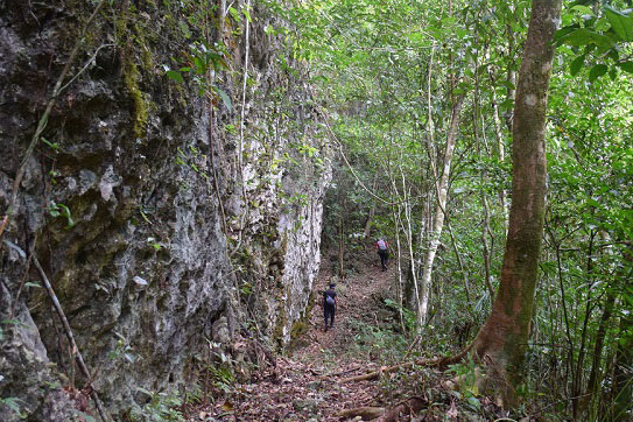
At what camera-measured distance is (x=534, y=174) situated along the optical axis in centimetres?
407

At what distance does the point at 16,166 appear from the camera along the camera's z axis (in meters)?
2.90

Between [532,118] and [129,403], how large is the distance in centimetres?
415

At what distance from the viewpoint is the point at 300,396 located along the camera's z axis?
5.84 meters

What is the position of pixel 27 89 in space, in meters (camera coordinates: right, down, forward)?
(-1.69, -0.72, 2.97)

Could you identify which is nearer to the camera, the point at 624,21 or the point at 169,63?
the point at 624,21

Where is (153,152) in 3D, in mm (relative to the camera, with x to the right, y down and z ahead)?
(-1400, -513, 4257)

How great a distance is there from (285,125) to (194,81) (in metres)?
3.91

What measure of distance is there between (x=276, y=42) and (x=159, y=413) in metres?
6.72

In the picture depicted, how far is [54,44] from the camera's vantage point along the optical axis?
309 cm

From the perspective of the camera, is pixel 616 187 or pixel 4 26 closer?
pixel 4 26

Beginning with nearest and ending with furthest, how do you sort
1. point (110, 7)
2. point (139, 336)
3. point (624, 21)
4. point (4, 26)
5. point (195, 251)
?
point (624, 21) → point (4, 26) → point (110, 7) → point (139, 336) → point (195, 251)

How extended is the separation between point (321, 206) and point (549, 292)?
36.0 ft

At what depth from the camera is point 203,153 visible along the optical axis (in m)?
5.44

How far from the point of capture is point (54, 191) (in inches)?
125

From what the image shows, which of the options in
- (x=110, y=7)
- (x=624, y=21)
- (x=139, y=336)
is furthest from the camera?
(x=139, y=336)

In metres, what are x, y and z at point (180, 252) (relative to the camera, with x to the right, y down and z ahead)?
(-1.36, 0.42, 4.93)

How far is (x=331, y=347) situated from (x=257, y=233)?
5.91 m

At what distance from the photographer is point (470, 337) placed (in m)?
6.37

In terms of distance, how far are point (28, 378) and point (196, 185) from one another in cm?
284

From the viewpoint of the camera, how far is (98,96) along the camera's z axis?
11.3ft

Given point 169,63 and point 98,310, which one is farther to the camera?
point 169,63

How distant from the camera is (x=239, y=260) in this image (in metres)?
7.08
